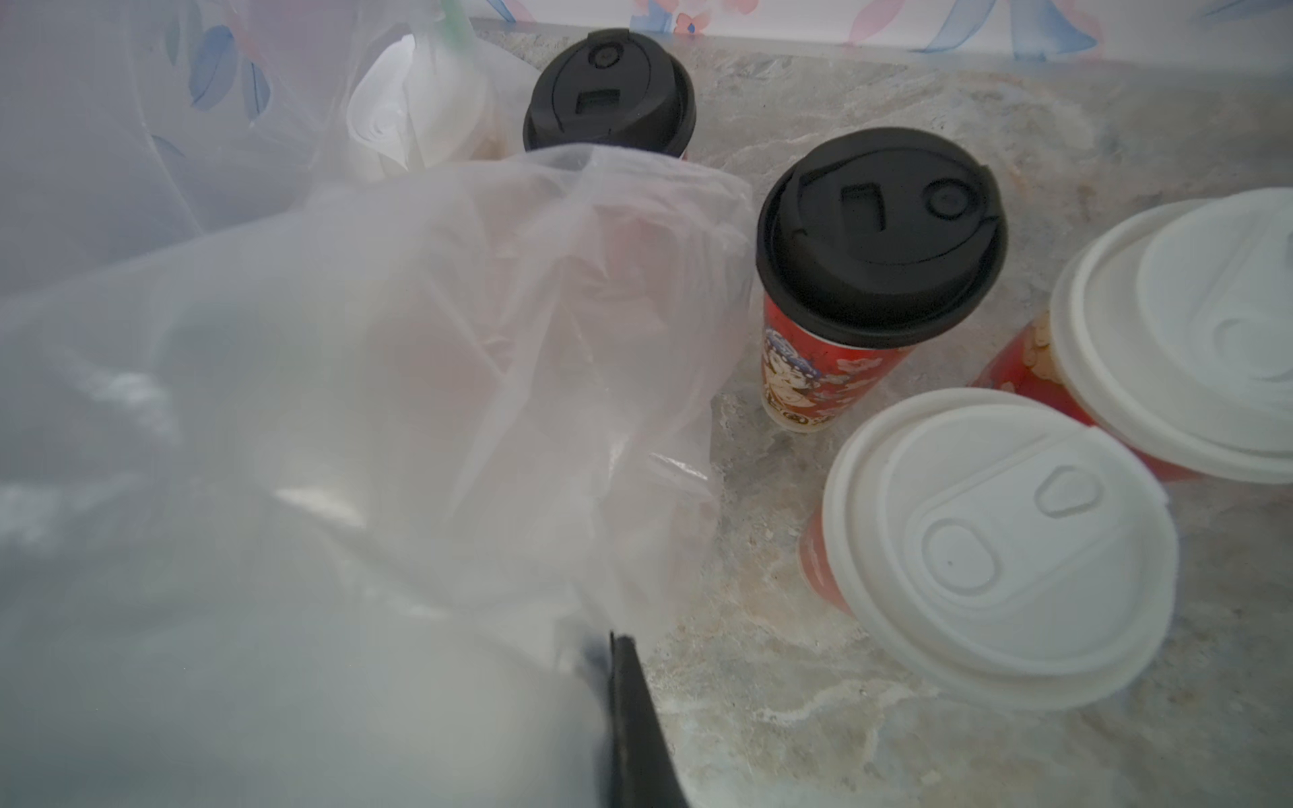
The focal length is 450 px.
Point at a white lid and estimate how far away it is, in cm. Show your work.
Position in the image: (999, 523)
Opposite edges: (942, 683), (1057, 412)
Size in the image = sqrt((1057 - 942)^2 + (683 - 412)^2) = 294 px
Real size: about 8.3 cm
Distance from the camera = focal length * real size / size in the image = 450 * 8.3 / 294 = 12.7 cm
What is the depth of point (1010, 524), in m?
0.13
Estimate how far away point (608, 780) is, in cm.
6.8
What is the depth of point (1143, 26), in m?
0.35
